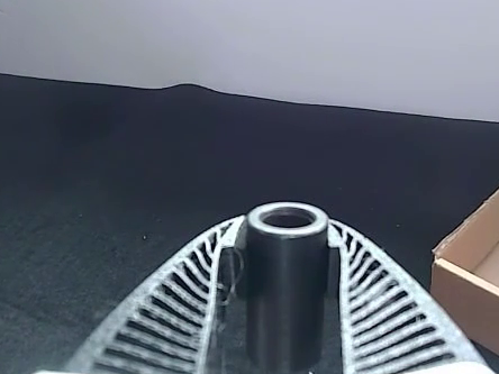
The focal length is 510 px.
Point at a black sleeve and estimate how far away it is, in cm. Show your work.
Location: (287, 284)
Edge pixels: (286, 202), (286, 372)
Span in pixels = 372 - 202 = 170 px
Physical span ≈ 4.2 cm
Distance = focal length * physical span / span in pixels = 510 * 4.2 / 170 = 12.6 cm
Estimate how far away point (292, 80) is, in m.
0.49
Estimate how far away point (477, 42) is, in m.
0.42
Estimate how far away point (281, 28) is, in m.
0.46
